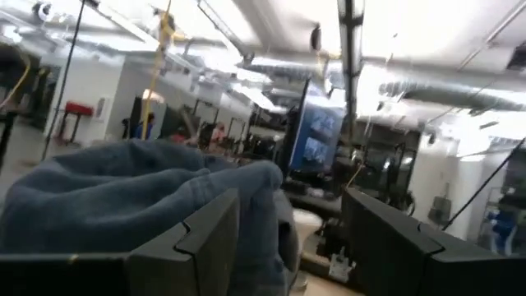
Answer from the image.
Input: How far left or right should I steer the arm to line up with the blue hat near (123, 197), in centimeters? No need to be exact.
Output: Left 9 cm
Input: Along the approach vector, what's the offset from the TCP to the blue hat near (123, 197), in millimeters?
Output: 27 mm
